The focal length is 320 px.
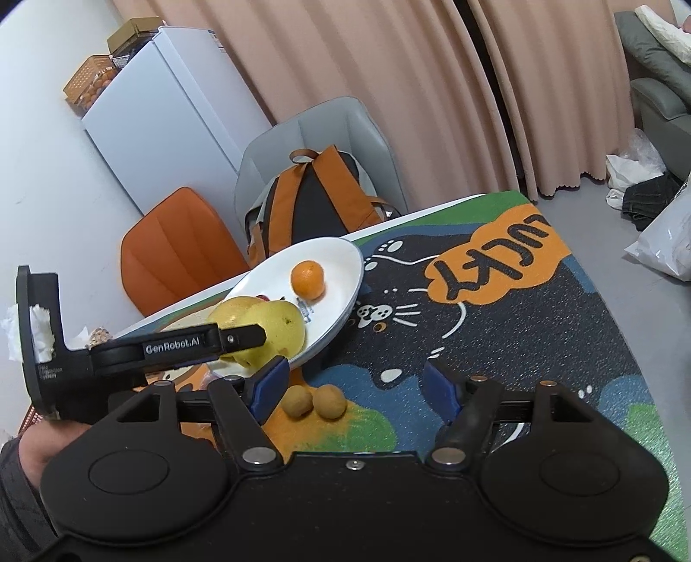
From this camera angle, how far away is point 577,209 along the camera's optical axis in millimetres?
1297

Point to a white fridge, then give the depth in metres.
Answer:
(164, 121), 0.886 metres

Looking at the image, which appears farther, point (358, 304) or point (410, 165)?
point (410, 165)

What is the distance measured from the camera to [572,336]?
0.200 m

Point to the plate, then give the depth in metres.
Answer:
(341, 268), 0.362 metres

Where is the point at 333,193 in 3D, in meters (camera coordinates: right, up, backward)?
(-0.046, 0.199, -0.675)

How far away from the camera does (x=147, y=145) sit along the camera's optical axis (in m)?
0.935

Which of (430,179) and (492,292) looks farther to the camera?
(430,179)

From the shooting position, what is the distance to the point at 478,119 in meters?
1.237

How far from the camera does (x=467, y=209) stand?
1.245 feet

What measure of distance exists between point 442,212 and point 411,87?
110.7 cm

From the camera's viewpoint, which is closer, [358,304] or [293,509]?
[293,509]

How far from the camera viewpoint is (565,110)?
1.124 metres

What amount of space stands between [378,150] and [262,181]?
13.68 inches

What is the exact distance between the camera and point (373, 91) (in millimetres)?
1216

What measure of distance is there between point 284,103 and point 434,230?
49.22 inches

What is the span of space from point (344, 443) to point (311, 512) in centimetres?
20.1

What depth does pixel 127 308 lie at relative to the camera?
0.987 meters

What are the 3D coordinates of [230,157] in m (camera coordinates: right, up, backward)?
(-0.427, 0.439, -0.991)
